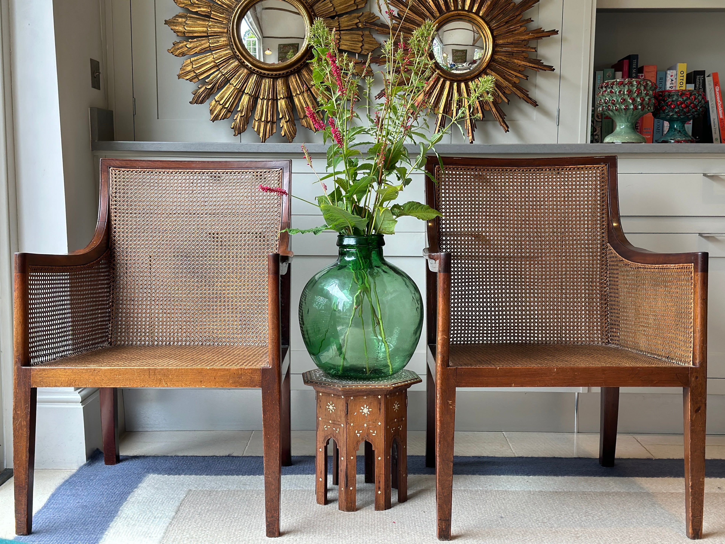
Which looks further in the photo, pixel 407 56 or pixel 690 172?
pixel 690 172

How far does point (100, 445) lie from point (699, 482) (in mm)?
1660

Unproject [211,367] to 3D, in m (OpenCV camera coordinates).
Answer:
(-0.33, 0.21, 1.25)

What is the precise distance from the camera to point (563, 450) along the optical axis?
187cm

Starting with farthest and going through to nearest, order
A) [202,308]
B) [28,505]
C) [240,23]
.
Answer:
[240,23] > [202,308] > [28,505]

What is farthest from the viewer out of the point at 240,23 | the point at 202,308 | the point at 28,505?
the point at 240,23

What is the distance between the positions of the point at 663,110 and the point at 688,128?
0.21m

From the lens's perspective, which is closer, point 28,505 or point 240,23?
point 28,505

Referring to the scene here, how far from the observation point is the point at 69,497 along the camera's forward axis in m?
1.50

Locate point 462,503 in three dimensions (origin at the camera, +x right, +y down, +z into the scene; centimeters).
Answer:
(26, 60, 149)

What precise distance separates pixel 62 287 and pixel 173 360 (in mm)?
348

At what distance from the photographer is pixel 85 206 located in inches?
72.7

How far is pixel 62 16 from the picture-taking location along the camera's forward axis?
1.70 m

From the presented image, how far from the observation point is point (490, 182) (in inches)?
66.0

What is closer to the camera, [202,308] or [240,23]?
[202,308]

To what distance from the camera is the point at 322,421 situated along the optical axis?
4.66 feet

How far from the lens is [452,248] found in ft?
5.42

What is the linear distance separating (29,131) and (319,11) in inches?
39.9

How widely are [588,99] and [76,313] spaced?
179 centimetres

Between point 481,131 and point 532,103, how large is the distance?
20 centimetres

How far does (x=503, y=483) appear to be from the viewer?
161cm

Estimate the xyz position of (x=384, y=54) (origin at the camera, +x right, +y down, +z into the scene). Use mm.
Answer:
(55, -536, 1425)

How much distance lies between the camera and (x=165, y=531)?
1.34 m
